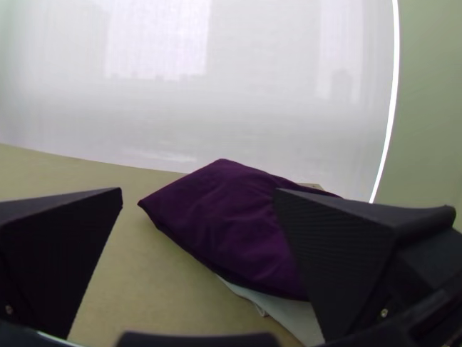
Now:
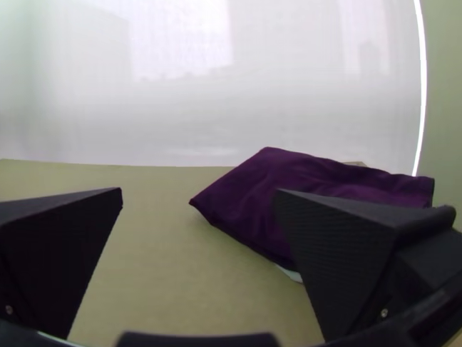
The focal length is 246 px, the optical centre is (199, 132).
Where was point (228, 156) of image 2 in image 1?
[184, 162]
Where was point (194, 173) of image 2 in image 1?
[147, 176]
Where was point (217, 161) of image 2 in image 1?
[171, 166]
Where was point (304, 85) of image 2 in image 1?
[270, 103]
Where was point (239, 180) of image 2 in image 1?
[191, 188]
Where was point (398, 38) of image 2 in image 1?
[372, 69]
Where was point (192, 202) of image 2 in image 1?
[140, 203]
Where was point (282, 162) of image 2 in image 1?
[235, 175]
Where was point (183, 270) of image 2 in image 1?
[124, 271]
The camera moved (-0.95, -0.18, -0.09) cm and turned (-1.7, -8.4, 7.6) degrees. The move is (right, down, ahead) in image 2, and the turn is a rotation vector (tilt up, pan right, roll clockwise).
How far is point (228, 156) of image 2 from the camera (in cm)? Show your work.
Match in image 1: (184, 162)
Lens distortion: small
With the camera's turn undone = (184, 162) rotated by (1.7, 8.4, -7.6) degrees = (224, 154)
Shift in x = 224 - 228 = -4 px, too small to triangulate
Estimated depth: about 68.4 cm
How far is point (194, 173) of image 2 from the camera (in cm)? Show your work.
Match in image 1: (147, 176)
Lens distortion: small
With the camera's turn undone = (147, 176) rotated by (1.7, 8.4, -7.6) degrees = (189, 172)
Shift in x = 189 - 194 = -5 px, too small to triangulate
Estimated depth: about 54.0 cm
